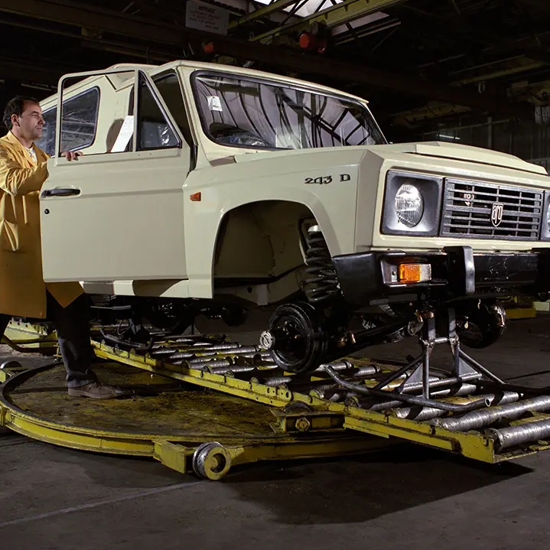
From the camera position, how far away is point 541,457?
382cm

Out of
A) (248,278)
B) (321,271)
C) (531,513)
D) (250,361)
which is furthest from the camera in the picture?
(250,361)

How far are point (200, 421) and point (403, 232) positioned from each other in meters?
1.58

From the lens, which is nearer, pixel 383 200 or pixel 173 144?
pixel 383 200

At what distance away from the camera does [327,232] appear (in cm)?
318

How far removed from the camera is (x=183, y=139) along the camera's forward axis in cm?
400

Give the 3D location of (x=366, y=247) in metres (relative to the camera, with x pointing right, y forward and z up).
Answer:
(0.41, 3.05, 0.12)

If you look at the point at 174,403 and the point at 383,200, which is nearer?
the point at 383,200

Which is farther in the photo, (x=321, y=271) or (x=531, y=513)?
(x=321, y=271)

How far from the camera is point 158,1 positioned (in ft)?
33.1

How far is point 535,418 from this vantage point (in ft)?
11.0

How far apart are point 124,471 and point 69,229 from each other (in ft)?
5.28

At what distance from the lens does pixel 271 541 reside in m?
2.56

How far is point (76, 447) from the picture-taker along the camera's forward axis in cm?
355

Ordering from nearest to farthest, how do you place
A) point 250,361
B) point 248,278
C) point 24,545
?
point 24,545
point 248,278
point 250,361

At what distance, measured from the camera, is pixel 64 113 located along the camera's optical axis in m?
4.66

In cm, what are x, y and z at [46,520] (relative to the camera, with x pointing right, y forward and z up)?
(-91, 273, -98)

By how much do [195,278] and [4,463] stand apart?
138cm

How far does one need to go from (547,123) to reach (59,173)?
1481 centimetres

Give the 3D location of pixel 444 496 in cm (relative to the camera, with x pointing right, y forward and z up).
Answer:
(77, 313, -101)

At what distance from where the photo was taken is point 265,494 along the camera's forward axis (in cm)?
308

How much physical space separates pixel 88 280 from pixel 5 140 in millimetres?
1022

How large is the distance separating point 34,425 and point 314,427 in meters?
1.53
